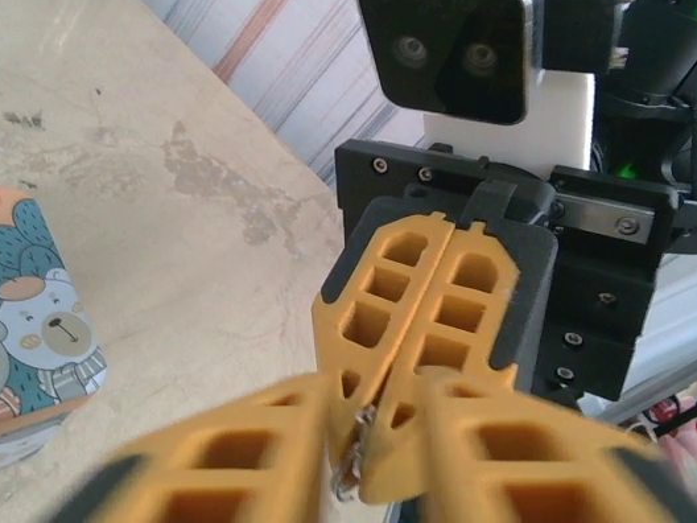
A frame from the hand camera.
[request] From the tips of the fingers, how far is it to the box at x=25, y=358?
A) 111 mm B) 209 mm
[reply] B) 209 mm
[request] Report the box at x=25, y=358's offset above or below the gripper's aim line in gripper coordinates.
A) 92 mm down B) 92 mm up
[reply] A) 92 mm down
